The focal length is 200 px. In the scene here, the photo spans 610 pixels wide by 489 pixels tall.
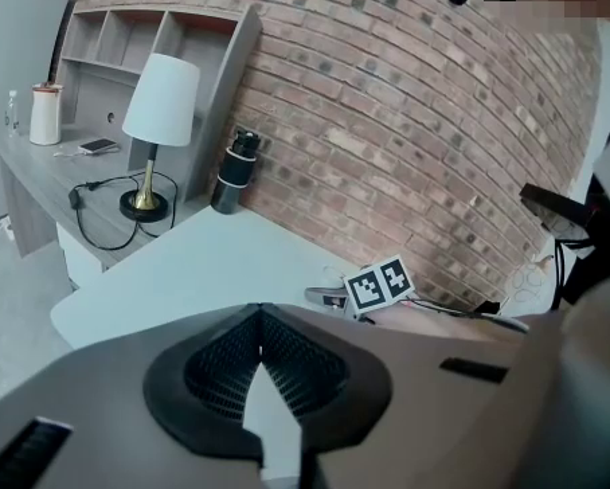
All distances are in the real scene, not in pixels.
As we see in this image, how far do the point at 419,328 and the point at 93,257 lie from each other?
0.602m

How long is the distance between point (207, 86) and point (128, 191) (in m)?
0.410

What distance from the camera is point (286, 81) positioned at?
1.567 feet

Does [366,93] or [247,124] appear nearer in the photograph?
[366,93]

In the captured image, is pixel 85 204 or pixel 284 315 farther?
pixel 85 204

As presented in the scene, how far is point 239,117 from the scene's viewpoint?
1.747 feet

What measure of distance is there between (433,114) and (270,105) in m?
0.490

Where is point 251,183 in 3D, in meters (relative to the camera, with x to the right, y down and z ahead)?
(-0.173, -0.202, 0.636)

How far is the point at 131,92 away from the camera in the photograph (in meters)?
0.447

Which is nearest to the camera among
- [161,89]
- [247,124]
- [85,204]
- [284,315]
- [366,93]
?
[284,315]

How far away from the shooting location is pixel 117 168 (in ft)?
1.529

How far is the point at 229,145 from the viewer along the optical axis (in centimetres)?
57.8

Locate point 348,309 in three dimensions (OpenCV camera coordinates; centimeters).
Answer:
(7.6, 11.2, 35.8)

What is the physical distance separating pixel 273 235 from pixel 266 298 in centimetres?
24.8

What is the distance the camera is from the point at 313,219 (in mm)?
682

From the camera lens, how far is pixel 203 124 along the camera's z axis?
1.398 feet

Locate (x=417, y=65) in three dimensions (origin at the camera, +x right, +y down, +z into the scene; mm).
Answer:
(356, -485, 432)

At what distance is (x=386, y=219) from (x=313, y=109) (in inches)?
16.24

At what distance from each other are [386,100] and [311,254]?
20.25 inches

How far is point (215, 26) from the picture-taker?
0.334m

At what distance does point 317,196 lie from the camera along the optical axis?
0.644m

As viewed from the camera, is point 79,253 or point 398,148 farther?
point 398,148

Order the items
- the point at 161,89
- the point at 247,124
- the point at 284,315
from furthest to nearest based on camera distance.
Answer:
the point at 247,124, the point at 161,89, the point at 284,315
